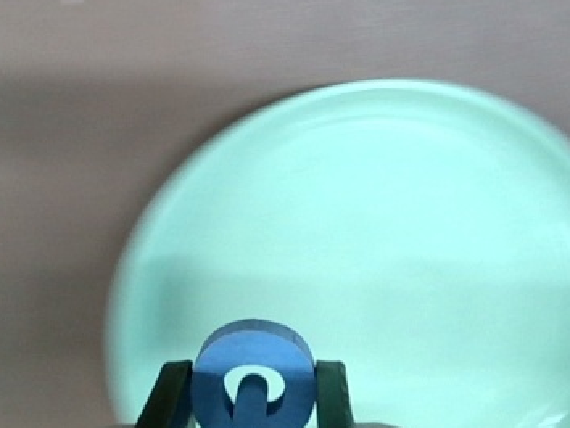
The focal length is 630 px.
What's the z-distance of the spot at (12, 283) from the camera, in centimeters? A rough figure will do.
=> 24 cm
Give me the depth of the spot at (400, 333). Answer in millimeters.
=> 256 mm
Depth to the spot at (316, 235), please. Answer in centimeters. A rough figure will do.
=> 24 cm
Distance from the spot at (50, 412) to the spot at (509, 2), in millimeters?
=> 244 mm
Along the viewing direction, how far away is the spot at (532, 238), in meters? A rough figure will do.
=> 0.25 m
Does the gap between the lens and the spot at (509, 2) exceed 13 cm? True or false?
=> True
